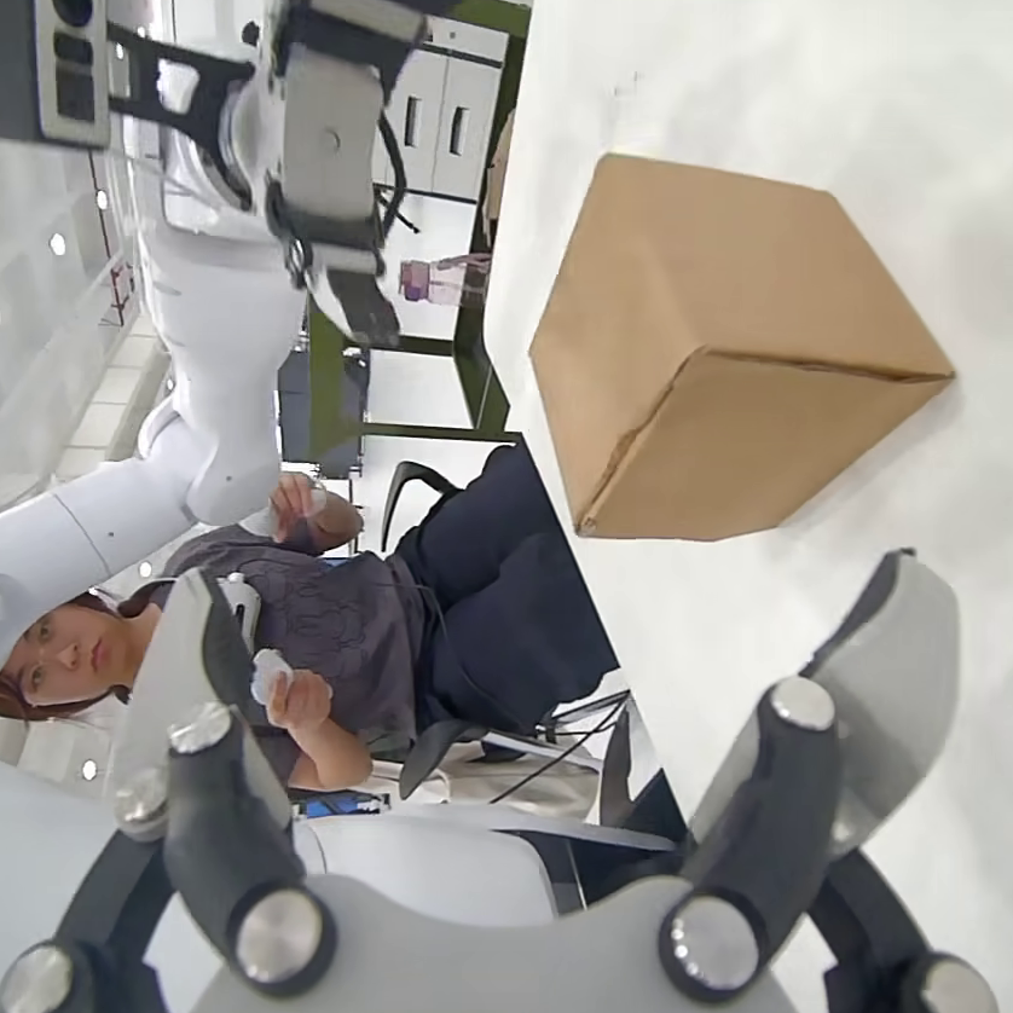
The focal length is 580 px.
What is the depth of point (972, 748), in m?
0.140
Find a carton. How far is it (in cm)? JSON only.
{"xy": [721, 351], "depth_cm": 12.7}
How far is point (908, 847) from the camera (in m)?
0.158
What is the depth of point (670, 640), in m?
0.285
